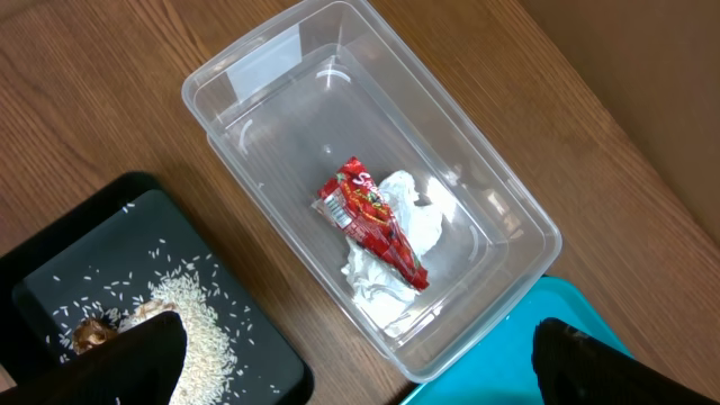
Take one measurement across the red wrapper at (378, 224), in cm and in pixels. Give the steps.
Real span: about 12.4 cm
Edge pixels: (332, 179), (427, 273)
Span in pixels = sqrt((427 - 332)^2 + (273 - 179)^2) = 134 px
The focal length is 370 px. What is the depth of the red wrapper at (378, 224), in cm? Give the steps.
Distance from the camera = focal length * real span / span in pixels = 370 * 12.4 / 134 = 34.2 cm
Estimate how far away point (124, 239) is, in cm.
36.2
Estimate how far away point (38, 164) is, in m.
0.365
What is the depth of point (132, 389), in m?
0.076
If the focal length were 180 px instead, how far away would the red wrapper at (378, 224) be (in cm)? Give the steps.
Distance from the camera = focal length * real span / span in pixels = 180 * 12.4 / 134 = 16.7 cm
